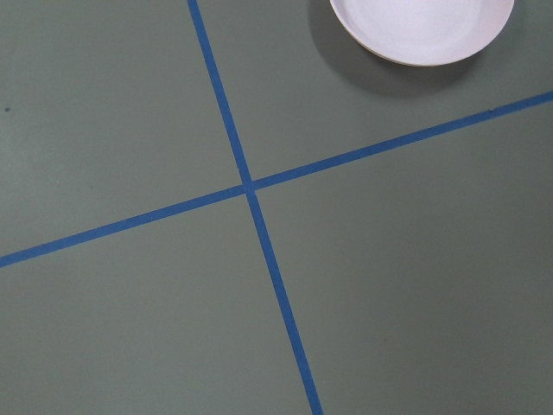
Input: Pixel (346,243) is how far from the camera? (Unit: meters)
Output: Approximately 0.407 m.
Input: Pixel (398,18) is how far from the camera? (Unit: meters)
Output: Approximately 0.433 m.
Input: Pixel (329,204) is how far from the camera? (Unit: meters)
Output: Approximately 0.411 m.
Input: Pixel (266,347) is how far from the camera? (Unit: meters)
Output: Approximately 0.394 m.
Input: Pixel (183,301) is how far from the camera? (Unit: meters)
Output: Approximately 0.398 m.
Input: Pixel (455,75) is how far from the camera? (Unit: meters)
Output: Approximately 0.429 m.
